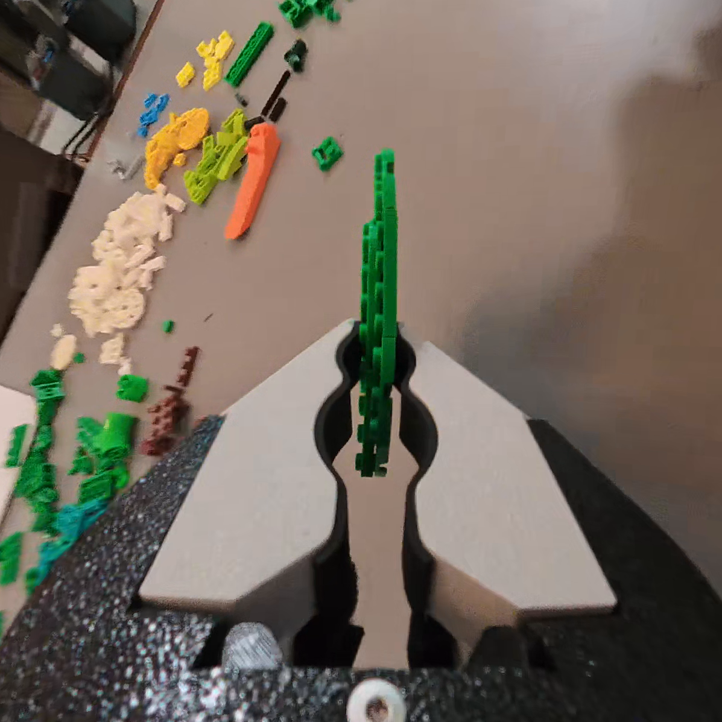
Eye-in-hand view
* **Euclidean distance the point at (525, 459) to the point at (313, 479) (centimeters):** 4
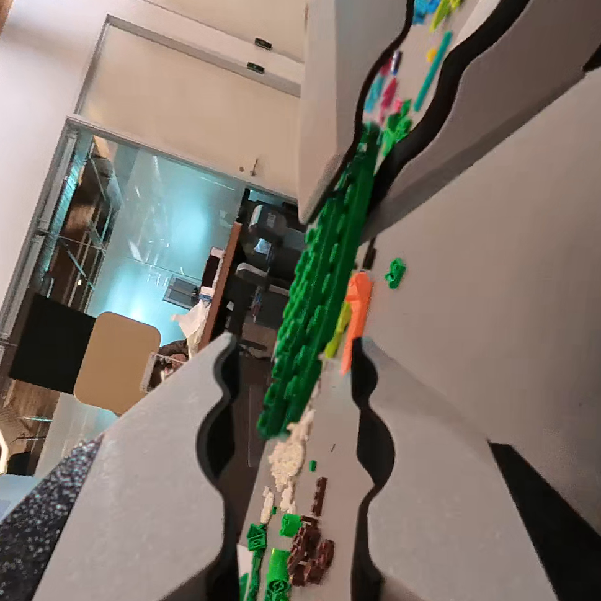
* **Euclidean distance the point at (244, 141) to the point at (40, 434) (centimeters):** 302
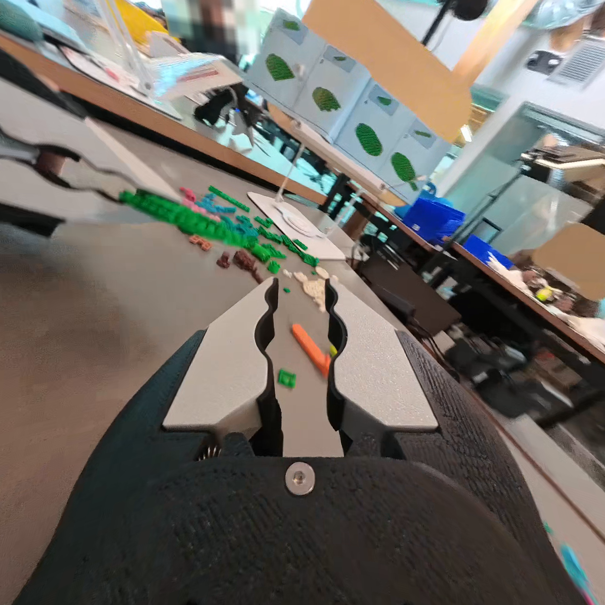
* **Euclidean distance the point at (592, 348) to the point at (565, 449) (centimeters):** 218
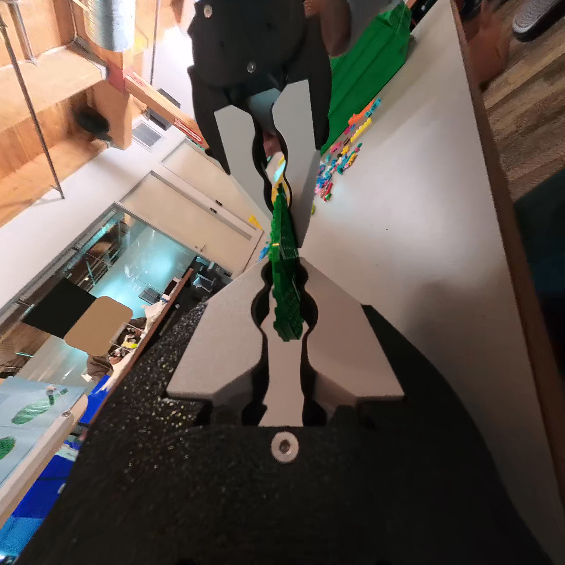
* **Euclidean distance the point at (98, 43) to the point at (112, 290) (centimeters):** 285
